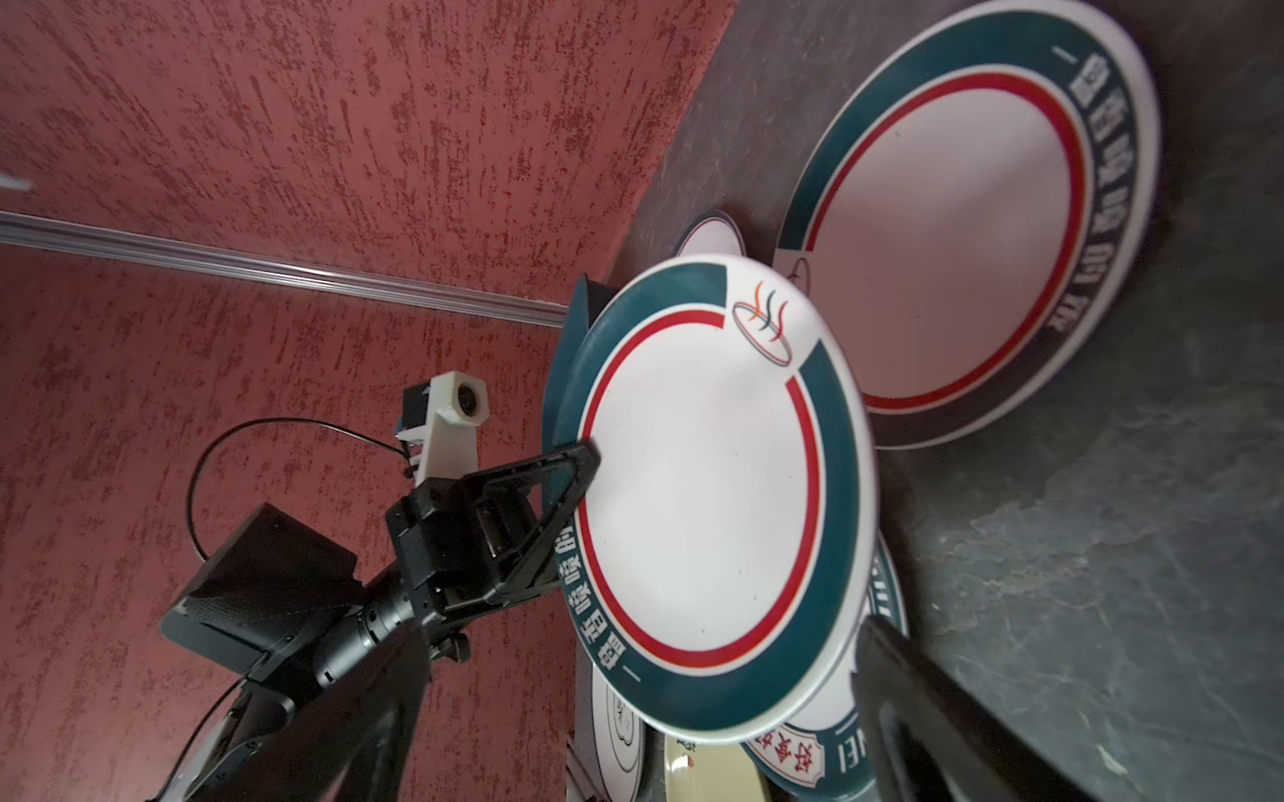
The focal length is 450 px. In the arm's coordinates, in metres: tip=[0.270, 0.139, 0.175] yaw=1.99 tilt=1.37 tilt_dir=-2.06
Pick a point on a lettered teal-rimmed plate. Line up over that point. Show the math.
Lettered teal-rimmed plate: pixel (715, 547)
Going straight down, the gripper lands at: (1114, 627)
Gap right in the image ≈ -0.070 m
Gap up in the image ≈ 0.027 m
Image right, in the arm's axes = (cos(yaw), sin(yaw)) = (cos(1.99), sin(1.99)) = (-0.407, 0.913)
Image up, in the arm's axes = (-sin(yaw), cos(yaw)) = (-0.913, -0.407)
Move = gap right · image right + gap up · image up = -0.070 · (-0.407, 0.913) + 0.027 · (-0.913, -0.407) = (0.004, -0.075) m
New position = tip + move = (0.270, 0.139) + (0.004, -0.075) = (0.274, 0.064) m
Length of the move = √(0.004² + (-0.075)²) = 0.075 m
Lined up already (within 0.02 m)? 0.075 ≥ 0.02, so no
